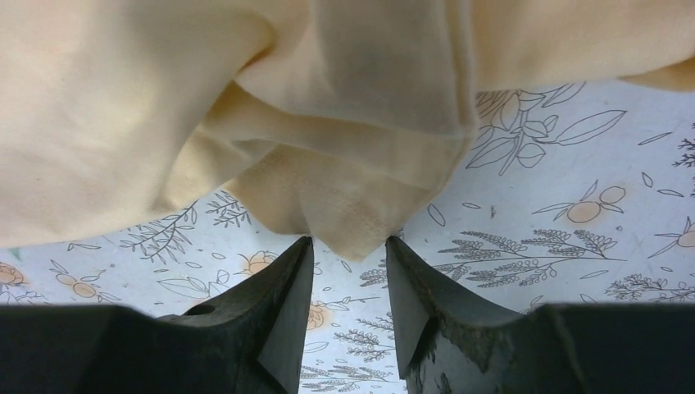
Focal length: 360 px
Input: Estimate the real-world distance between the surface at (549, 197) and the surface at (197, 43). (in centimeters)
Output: 12.6
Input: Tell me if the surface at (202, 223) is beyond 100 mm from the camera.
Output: Yep
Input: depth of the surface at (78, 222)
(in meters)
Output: 0.125
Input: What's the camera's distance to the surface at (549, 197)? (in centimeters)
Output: 13.1
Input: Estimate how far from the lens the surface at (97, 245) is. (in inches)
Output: 6.4
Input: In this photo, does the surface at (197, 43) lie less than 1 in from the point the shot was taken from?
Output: Nope
